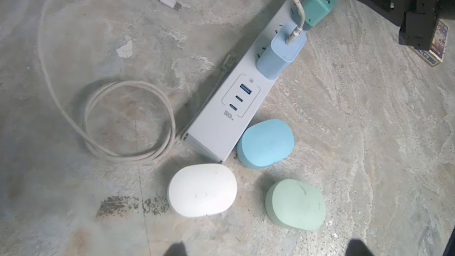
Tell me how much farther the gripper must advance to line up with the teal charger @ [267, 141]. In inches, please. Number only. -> 6.7
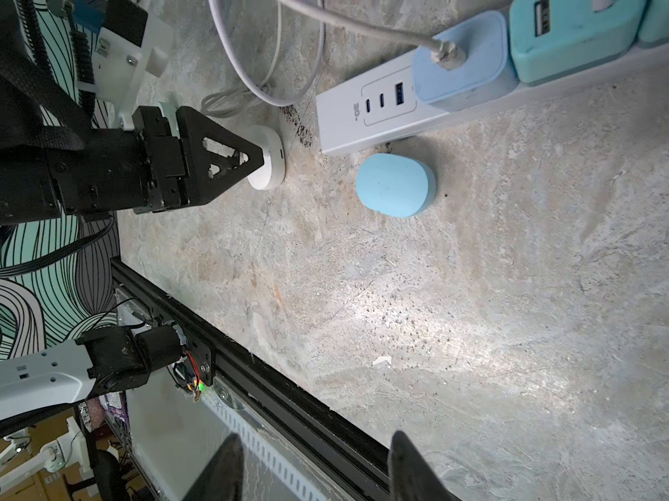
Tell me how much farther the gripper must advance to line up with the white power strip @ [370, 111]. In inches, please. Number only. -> 7.4
